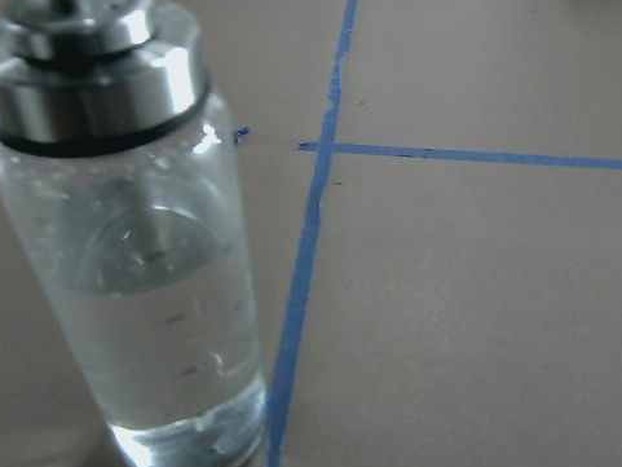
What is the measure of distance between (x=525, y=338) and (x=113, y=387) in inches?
7.22

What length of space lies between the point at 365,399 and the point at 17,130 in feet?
0.573

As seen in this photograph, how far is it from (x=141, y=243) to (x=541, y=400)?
7.25 inches

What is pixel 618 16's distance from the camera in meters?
0.549

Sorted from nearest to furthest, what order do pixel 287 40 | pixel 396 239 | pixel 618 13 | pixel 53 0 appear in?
1. pixel 53 0
2. pixel 396 239
3. pixel 287 40
4. pixel 618 13

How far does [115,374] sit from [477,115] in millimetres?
318

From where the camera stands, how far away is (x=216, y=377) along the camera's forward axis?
0.206m

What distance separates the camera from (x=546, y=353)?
0.891ft

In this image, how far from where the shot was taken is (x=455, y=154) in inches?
15.17

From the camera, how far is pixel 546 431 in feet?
0.801

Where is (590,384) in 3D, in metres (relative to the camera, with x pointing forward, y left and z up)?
(0.259, -0.123, -0.067)

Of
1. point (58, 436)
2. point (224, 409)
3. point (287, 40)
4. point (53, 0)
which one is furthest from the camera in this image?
point (287, 40)

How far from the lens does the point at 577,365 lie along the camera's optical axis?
0.267 metres

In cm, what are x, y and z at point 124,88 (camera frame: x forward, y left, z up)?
(13.7, 4.2, 3.3)

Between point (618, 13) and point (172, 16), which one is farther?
point (618, 13)

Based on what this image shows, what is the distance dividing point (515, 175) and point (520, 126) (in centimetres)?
5.9

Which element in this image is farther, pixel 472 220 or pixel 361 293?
pixel 472 220

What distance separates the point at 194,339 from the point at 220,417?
0.140 ft

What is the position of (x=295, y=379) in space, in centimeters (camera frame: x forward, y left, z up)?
(26.4, 0.7, -6.4)

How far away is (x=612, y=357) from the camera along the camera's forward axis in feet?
0.886

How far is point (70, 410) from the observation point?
0.255 meters

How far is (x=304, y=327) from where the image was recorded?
0.934 ft

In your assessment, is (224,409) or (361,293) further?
(361,293)
